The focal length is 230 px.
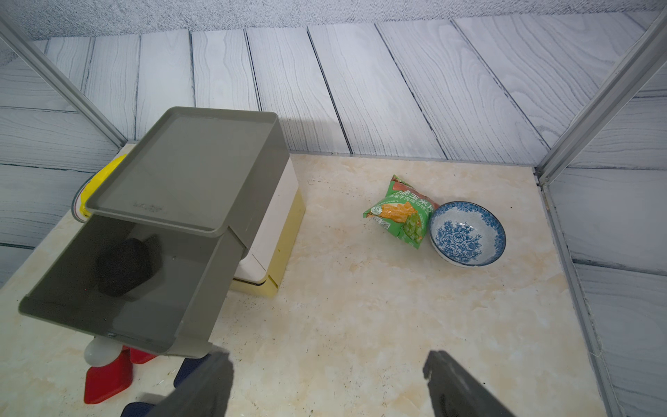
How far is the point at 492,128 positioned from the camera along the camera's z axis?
47.9 cm

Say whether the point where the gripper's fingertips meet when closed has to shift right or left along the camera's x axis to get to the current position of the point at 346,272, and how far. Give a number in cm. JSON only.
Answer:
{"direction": "right", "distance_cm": 3.0}

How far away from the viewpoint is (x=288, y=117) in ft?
1.853

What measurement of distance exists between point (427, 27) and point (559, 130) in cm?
31.8

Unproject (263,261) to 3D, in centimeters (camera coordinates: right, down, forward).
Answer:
(-10.2, 5.7, 36.0)

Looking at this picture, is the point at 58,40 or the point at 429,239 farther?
the point at 58,40

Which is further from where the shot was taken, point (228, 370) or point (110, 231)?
point (110, 231)

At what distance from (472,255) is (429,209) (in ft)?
0.339

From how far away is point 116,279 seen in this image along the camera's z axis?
284 mm

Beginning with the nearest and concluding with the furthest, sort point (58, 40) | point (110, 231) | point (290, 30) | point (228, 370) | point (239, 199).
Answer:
point (228, 370)
point (239, 199)
point (110, 231)
point (290, 30)
point (58, 40)

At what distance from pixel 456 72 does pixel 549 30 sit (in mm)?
124

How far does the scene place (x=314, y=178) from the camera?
1.827 ft

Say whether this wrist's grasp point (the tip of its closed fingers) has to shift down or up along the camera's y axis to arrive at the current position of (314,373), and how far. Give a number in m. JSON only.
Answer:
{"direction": "down", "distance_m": 0.167}

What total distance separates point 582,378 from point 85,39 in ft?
3.509

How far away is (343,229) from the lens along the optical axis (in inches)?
18.78

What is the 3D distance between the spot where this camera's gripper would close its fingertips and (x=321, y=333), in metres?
0.316

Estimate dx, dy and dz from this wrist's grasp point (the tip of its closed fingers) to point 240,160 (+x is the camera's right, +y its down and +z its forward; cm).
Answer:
(-11.9, -12.6, 21.4)

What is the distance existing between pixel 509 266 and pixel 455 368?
426 mm

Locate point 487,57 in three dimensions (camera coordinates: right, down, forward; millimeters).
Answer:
(266, -258, 392)

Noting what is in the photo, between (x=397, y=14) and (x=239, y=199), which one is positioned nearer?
(x=239, y=199)

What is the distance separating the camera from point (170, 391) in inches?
14.55

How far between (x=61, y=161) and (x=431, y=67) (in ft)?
3.071

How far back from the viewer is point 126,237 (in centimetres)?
33.1

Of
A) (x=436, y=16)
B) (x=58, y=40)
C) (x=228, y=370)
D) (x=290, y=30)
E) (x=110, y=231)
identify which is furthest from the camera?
(x=58, y=40)

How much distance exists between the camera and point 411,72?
439 millimetres

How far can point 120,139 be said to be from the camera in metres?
0.722

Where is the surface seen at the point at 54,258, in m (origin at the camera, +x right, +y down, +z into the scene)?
(-0.623, 0.076, 0.526)
